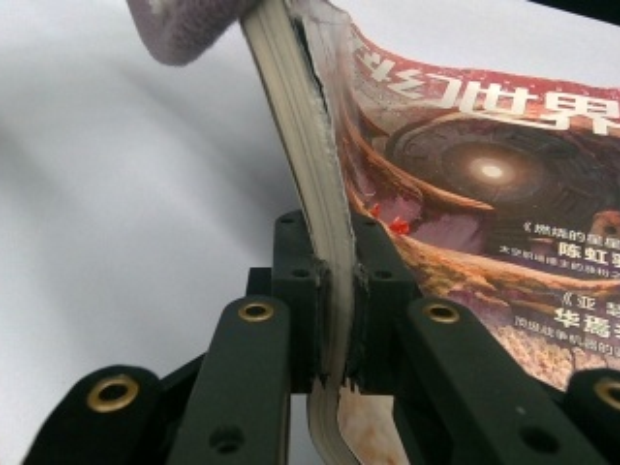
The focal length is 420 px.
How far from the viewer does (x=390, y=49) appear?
30.9cm

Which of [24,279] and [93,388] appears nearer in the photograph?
[93,388]

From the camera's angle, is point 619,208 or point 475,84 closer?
point 619,208

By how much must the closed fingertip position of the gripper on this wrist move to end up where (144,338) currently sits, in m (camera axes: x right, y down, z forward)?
(-0.062, 0.031, 0.032)

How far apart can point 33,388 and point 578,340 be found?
174 millimetres

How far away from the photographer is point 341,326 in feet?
0.27

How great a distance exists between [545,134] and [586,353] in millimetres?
136

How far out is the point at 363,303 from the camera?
0.08m

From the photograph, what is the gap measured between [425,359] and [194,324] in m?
0.10

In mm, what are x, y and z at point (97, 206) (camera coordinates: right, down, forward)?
(-94, -12, 182)

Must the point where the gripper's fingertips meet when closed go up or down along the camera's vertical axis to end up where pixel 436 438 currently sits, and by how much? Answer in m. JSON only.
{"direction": "down", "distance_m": 0.025}

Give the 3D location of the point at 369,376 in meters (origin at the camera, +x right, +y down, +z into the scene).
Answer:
(0.011, 0.027, 0.081)

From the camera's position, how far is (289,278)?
0.08m

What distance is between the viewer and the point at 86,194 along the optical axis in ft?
0.61

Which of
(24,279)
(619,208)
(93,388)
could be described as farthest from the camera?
(619,208)

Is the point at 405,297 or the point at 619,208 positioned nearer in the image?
the point at 405,297

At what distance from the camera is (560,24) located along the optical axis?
36.9 cm

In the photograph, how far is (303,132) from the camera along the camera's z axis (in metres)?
0.08

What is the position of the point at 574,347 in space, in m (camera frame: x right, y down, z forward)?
(0.081, 0.036, 0.133)

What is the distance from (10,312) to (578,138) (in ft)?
0.90

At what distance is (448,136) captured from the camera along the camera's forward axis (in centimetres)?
22.3

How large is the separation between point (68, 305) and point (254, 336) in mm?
119

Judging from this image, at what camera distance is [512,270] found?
0.541 feet

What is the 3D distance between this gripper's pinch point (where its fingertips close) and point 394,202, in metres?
0.09

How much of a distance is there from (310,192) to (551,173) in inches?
6.75

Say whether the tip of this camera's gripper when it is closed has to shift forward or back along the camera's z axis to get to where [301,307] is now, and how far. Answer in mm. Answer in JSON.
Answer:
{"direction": "back", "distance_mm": 36}

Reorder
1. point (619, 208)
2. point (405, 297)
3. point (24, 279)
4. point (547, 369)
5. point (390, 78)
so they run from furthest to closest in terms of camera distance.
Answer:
point (390, 78), point (619, 208), point (24, 279), point (547, 369), point (405, 297)
